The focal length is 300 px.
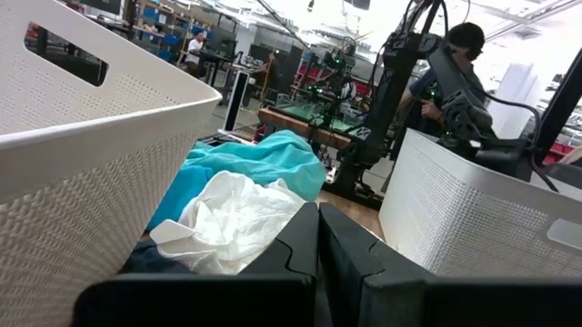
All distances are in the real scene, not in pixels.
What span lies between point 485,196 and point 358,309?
13.51 inches

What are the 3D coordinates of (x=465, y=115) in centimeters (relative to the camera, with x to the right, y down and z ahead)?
(29.7, -8.8, 50.5)

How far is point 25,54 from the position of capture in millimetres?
262

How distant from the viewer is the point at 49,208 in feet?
0.386

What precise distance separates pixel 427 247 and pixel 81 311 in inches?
16.45

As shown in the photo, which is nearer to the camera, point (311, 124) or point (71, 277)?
point (71, 277)

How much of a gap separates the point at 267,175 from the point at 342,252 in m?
0.453

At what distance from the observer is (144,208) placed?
235 millimetres

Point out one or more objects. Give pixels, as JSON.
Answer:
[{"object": "person", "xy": [459, 54]}]

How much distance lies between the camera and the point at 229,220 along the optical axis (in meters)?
0.358

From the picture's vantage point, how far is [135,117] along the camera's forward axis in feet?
0.428

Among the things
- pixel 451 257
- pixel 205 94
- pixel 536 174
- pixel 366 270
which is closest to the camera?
pixel 366 270

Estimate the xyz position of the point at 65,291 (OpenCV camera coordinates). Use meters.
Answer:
(-0.138, 0.076, 0.176)

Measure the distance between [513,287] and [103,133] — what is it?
0.444 feet

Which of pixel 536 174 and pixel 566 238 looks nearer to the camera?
pixel 566 238

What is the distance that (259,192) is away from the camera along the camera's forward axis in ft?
1.323

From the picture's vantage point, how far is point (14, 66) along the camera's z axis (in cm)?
26.3

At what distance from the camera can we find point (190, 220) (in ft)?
1.171
